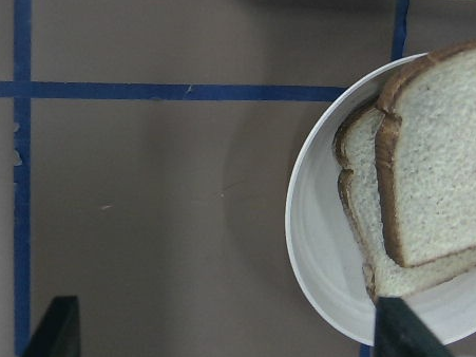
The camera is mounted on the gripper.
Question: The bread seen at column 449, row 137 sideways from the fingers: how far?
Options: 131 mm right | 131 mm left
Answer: 131 mm right

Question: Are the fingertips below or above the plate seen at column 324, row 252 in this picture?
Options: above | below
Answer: below

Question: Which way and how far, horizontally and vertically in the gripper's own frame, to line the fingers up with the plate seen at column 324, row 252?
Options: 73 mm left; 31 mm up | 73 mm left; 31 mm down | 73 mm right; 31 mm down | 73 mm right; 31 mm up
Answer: 73 mm right; 31 mm down

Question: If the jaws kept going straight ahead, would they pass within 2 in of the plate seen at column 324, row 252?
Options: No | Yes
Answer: No

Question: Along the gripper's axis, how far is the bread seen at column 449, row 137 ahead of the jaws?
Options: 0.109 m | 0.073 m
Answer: 0.109 m

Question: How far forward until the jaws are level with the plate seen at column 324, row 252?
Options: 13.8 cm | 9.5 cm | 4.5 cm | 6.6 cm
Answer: 13.8 cm

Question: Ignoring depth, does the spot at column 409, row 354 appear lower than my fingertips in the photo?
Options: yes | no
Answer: yes

